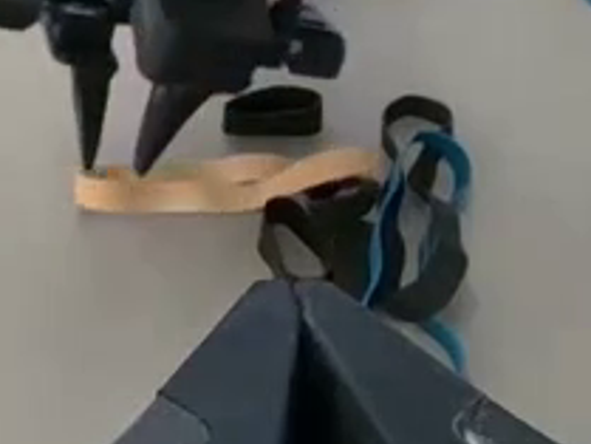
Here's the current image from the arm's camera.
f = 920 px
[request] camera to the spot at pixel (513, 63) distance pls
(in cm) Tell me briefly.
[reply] In camera coordinates, the spot at pixel (513, 63) has a depth of 55.3 cm.
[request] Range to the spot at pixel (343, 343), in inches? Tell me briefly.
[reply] The estimated depth of the spot at pixel (343, 343) from the camera is 3.5 in.
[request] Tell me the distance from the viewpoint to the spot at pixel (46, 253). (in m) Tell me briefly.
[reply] From the viewpoint of this photo, the spot at pixel (46, 253) is 0.446 m away.
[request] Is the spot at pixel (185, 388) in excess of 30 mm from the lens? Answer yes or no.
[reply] yes
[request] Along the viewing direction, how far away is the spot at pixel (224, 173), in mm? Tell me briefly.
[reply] From the viewpoint of this photo, the spot at pixel (224, 173) is 484 mm away.
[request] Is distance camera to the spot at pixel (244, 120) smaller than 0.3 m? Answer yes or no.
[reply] no
